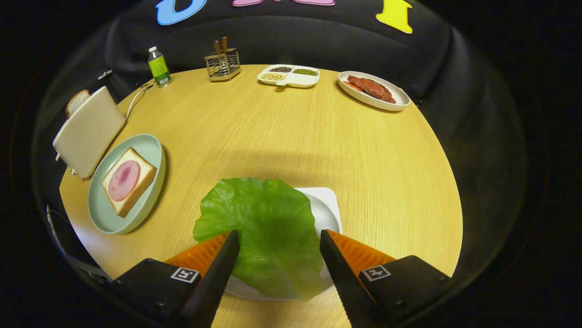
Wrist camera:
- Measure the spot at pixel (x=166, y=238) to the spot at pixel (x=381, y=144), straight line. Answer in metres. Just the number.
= 0.34
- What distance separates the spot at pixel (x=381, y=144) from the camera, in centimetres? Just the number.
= 25
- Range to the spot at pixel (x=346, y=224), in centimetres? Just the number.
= 16
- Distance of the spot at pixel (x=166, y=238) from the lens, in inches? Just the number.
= 5
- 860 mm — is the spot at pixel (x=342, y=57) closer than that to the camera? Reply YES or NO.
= YES
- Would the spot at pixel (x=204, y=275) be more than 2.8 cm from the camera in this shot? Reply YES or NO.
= YES
